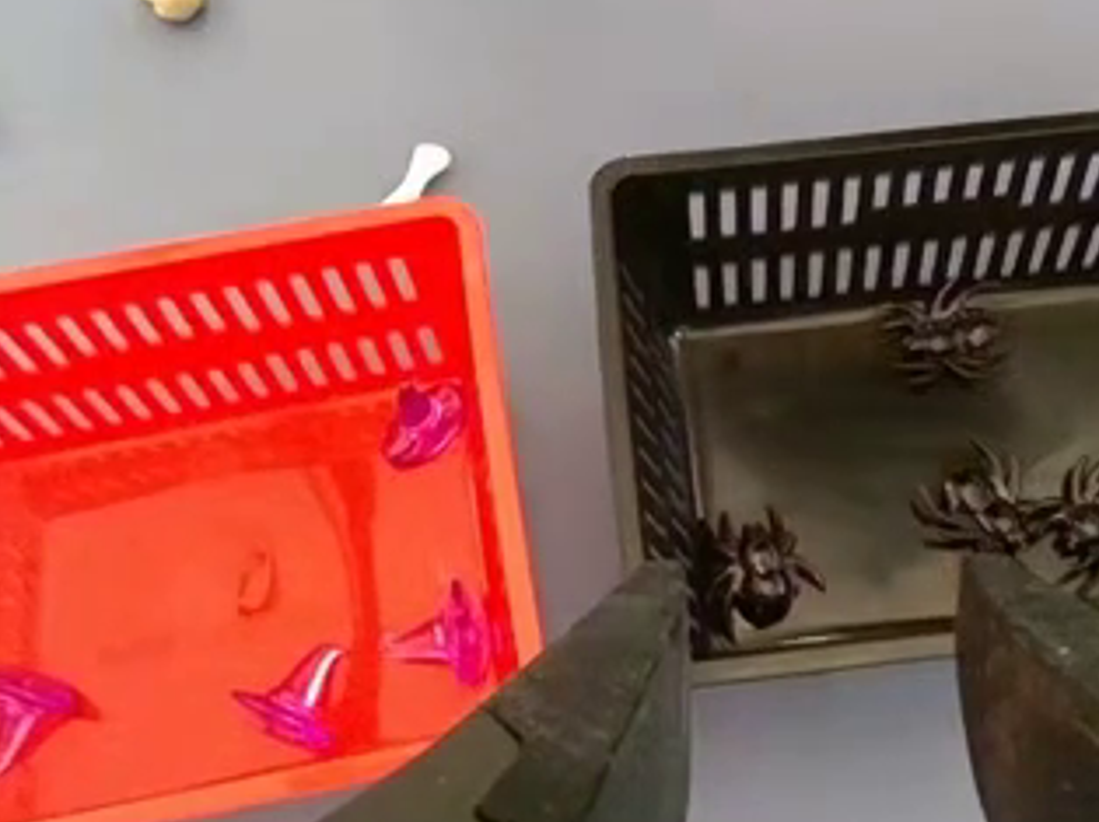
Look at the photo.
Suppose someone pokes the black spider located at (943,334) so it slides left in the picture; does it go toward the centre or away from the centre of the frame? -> toward the centre
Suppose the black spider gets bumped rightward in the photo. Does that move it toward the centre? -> no
